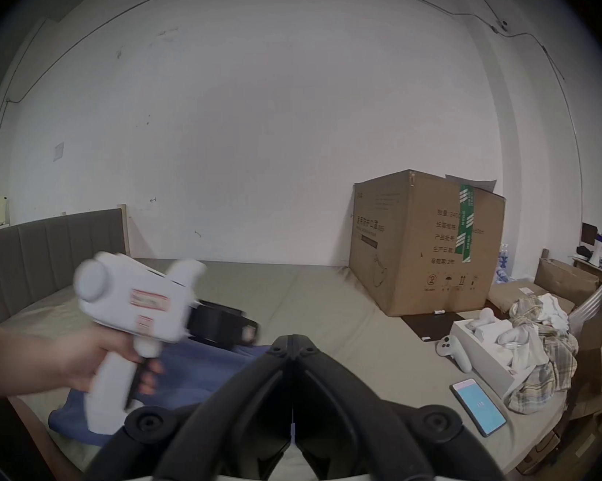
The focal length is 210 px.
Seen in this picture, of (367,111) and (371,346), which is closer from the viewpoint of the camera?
(371,346)

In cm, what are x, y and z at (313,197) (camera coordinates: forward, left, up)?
(117.2, -7.3, 24.7)

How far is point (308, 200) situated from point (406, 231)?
2.195ft

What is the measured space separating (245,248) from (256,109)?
2.758ft

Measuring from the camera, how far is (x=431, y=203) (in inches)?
23.05

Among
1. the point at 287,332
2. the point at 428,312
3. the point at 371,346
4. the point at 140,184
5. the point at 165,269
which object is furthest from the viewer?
the point at 140,184

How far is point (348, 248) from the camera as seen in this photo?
1.23 metres

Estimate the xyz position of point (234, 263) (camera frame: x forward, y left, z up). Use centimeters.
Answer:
(114.0, 37.6, -13.2)

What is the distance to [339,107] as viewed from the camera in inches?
42.34

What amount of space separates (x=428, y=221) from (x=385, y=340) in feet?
1.30

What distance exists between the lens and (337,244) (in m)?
1.22

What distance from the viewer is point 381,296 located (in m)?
0.73

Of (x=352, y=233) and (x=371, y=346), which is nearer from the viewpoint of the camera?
(x=371, y=346)

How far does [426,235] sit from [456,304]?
1.121ft

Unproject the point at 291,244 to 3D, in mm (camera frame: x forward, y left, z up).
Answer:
(1209, 56, -25)

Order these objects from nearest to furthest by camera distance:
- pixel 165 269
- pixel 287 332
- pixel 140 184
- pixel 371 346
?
pixel 371 346 → pixel 287 332 → pixel 165 269 → pixel 140 184

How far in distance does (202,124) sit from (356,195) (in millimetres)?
1014

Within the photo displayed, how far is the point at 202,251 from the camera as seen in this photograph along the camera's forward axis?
1183mm

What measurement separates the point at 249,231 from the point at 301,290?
0.53 meters

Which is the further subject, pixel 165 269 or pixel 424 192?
pixel 165 269

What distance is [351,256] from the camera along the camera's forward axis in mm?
1196

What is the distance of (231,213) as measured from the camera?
1.16 m

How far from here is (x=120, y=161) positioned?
102.9 centimetres
